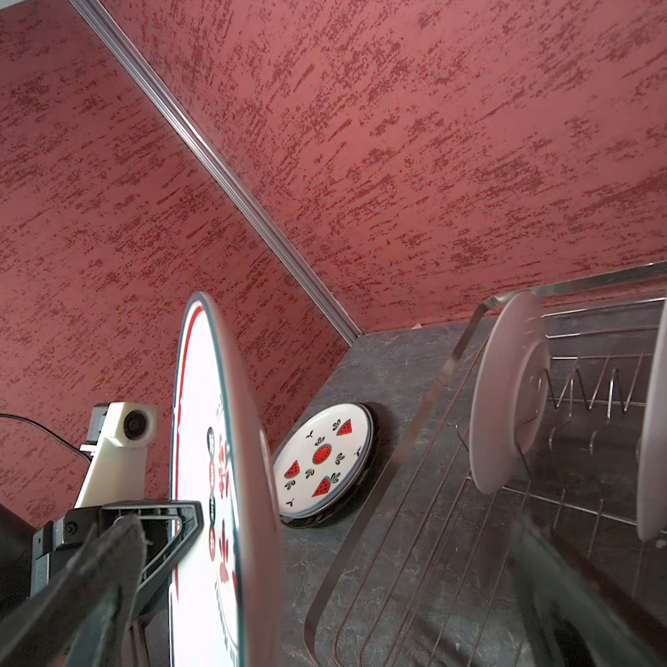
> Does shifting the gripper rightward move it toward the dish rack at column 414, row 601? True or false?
true
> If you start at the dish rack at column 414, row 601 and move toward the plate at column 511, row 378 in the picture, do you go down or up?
up
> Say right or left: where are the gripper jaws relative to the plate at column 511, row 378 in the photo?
left
